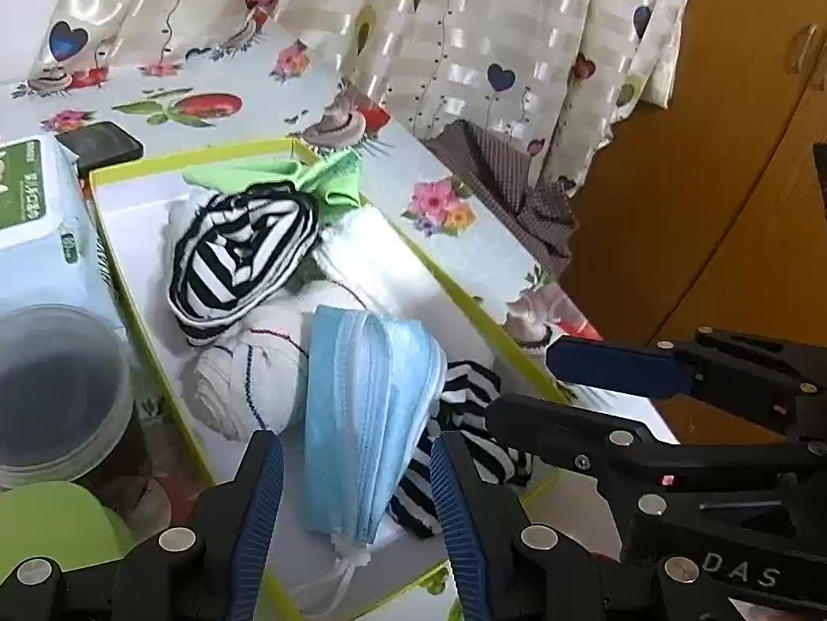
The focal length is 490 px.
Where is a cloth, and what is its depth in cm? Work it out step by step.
Location: (246, 241)
Edges: (169, 303), (305, 194)
Size in the image = √((305 - 169)² + (303 - 194)²) = 174 px
Actual size ≈ 7.2 cm
Distance = focal length · actual size / size in the image = 490 · 7.2 / 174 = 20.3 cm
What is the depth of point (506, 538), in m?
0.079
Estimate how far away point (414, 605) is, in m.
0.168
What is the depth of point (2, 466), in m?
0.113
